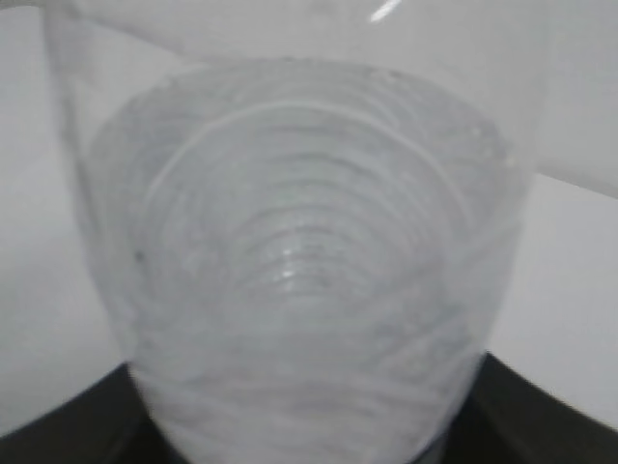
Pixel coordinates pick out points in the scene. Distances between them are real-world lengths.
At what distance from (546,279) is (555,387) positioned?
0.084m

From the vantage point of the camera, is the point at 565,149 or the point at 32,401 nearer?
the point at 32,401

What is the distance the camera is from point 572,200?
392 mm

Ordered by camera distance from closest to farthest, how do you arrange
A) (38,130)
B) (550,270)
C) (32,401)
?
(32,401), (550,270), (38,130)

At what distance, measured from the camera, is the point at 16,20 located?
27.17 inches

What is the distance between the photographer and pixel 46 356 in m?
0.267

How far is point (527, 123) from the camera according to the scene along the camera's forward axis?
0.394 m

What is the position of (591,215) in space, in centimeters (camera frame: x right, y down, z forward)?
(22.1, 0.1, 37.7)

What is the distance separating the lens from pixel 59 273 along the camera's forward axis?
0.317 metres

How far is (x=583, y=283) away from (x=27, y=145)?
0.469 meters

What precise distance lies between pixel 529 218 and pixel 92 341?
31.8 cm

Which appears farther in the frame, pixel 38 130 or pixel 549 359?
pixel 38 130

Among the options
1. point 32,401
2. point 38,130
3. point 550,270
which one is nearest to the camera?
point 32,401

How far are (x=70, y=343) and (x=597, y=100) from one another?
1.313ft

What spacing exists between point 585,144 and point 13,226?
0.445 m

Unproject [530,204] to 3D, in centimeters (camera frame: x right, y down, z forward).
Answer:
(17.6, -0.8, 38.3)

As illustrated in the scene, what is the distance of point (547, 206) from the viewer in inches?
15.13

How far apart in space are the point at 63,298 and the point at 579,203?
38.9cm

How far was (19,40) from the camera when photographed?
64.9cm

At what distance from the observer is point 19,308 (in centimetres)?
29.1

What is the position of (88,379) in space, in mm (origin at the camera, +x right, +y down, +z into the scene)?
(-119, 88, 256)

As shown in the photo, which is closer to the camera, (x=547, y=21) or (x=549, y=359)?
(x=549, y=359)

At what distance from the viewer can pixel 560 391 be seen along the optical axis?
0.255 m
